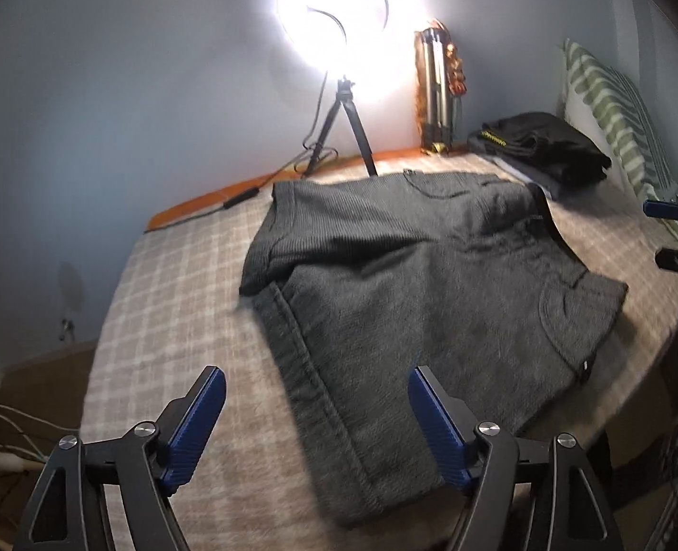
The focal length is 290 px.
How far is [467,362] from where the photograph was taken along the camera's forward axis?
20.7 centimetres

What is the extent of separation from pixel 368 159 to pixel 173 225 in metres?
0.37

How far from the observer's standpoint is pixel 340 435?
17.6 centimetres

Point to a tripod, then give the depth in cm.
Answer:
(345, 96), 45.7 cm

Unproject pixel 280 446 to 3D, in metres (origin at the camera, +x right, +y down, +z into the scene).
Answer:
(-0.041, 0.126, 0.185)

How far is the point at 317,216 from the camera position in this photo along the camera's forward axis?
15.14 inches

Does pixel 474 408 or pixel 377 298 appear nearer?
pixel 474 408

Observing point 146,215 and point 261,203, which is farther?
point 146,215

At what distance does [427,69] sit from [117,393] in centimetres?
75.6

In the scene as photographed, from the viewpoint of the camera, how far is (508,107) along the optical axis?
0.62 meters

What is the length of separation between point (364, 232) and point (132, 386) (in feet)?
0.97

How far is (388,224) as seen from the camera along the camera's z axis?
327mm

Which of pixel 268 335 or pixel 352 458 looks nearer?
pixel 352 458

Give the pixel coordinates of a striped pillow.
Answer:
(619, 104)

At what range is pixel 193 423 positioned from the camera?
0.243ft

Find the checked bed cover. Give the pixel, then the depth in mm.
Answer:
(171, 309), 305 mm

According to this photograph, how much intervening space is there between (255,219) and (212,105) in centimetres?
27.4

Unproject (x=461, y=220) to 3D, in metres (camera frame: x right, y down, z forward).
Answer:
(0.151, -0.068, 0.334)

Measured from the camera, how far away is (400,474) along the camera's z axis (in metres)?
0.15

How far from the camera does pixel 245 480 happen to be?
0.17 m
